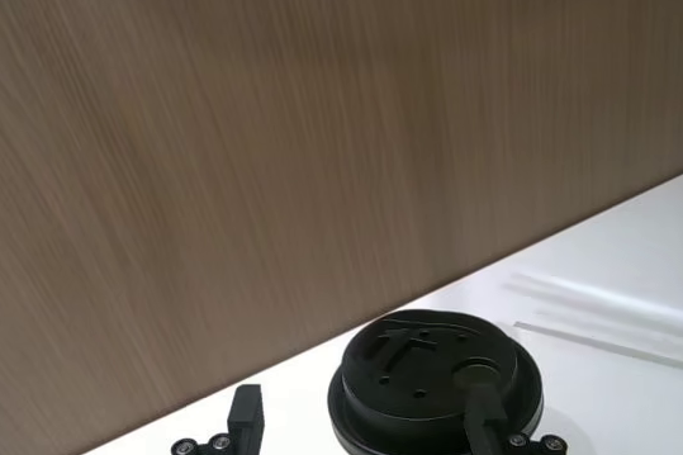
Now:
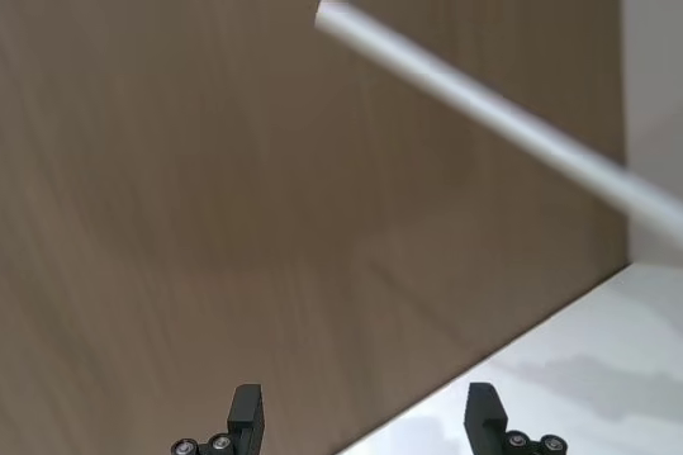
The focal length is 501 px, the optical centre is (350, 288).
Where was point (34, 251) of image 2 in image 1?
[49, 84]
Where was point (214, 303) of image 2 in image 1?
[252, 164]
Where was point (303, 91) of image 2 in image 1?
out of view
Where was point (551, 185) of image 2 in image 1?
[654, 53]
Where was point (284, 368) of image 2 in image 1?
[328, 246]
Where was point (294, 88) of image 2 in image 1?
out of view
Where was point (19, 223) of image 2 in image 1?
[30, 49]
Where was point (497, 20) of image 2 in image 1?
out of view
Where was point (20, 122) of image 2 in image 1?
out of view
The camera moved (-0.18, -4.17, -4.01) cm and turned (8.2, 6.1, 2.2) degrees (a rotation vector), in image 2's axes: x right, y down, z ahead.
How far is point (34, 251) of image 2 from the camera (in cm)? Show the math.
In image 1: (49, 84)
Lens distortion: small
Without the rotation = (49, 84) rotated by (-8.2, -6.1, -2.2) degrees = (-19, 165)
Disparity in y = 165 - 251 = -86 px
Pixels from centre = 165 - 288 = -123 px
Depth = (focal length × move down - pixels from centre × move ahead) / disparity = (501 × (-4.17) - (-123) × (-4.01)) / (-86) = (-2089.17 - 493.23) / (-86) = -2582.4 / (-86) = 30.0 cm
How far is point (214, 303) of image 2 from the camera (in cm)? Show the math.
In image 1: (252, 164)
Lens distortion: small
Without the rotation = (252, 164) rotated by (-8.2, -6.1, -2.2) degrees = (195, 241)
Disparity in y = 241 - 303 = -62 px
Pixels from centre = 241 - 288 = -47 px
Depth = (focal length × move down - pixels from centre × move ahead) / disparity = (501 × (-4.17) - (-47) × (-4.01)) / (-62) = (-2089.17 - 188.47) / (-62) = -2277.64 / (-62) = 36.7 cm
